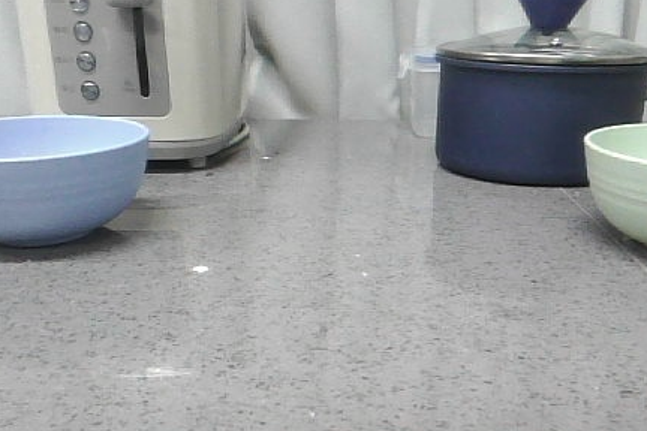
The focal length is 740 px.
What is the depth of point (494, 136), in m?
0.540
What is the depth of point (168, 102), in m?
0.556
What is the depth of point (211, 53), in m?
0.568
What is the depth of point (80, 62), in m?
0.544
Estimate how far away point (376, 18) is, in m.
0.782
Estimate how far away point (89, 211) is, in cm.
39.9
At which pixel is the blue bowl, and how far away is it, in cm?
(20, 181), 37.0 cm
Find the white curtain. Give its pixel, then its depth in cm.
(322, 42), 83.7 cm
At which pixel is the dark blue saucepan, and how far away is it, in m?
(503, 124), 0.533 m
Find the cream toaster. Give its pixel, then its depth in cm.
(159, 51), 54.3 cm
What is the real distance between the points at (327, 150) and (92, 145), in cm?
43.6
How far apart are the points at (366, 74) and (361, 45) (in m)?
0.029
